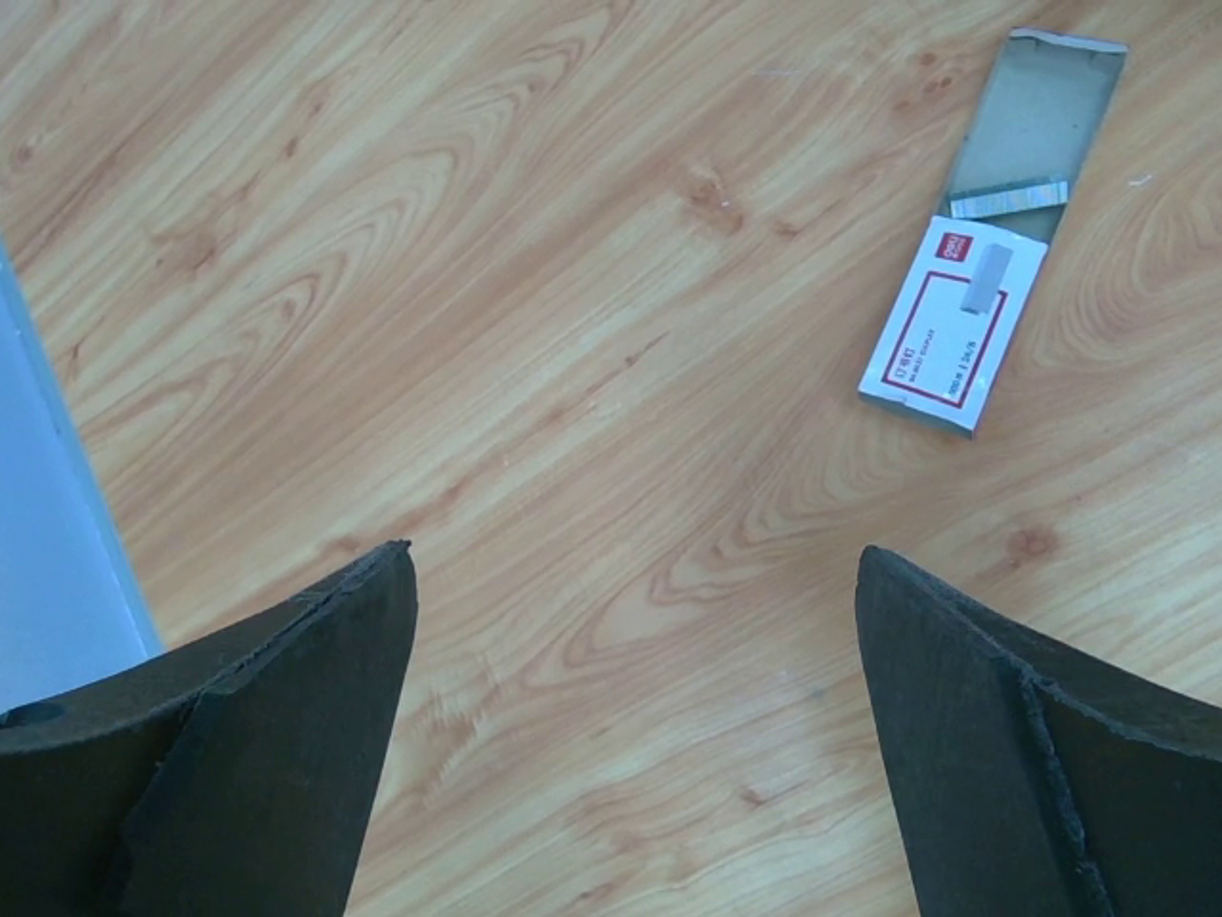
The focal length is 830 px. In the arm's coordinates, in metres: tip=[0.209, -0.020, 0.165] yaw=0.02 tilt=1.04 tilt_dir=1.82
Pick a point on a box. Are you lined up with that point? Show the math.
Box: at (1056, 75)
Where the gripper would land if lowered vertically: (786, 561)
Offset right in the image ~ 0.094 m
Offset up in the image ~ 0.166 m
Image right, in the arm's axes = (cos(yaw), sin(yaw)) = (cos(0.02), sin(0.02)) = (1.000, 0.020)
Image up, in the arm's axes = (-sin(yaw), cos(yaw)) = (-0.020, 1.000)
Move = offset right * image right + offset up * image up = 0.094 * (1.000, 0.020) + 0.166 * (-0.020, 1.000) = (0.091, 0.168) m
New position = tip + move = (0.209, -0.020) + (0.091, 0.168) = (0.300, 0.148) m
Length of the move = sqrt(0.091**2 + 0.168**2) = 0.191 m
Lined up (within 0.02 m)? 0.191 >= 0.02, so no
